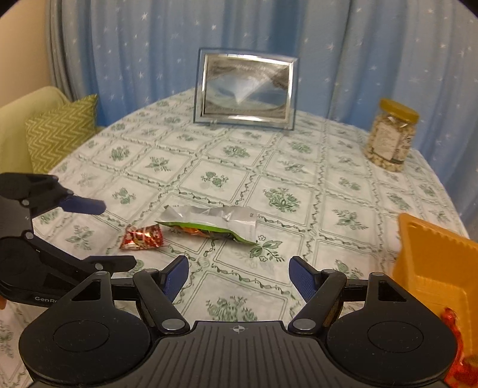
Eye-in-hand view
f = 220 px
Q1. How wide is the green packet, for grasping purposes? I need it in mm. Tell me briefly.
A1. My estimate is 32 mm.

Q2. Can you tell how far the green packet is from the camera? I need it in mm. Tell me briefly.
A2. About 245 mm.

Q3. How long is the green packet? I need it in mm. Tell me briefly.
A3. I make the green packet about 105 mm.

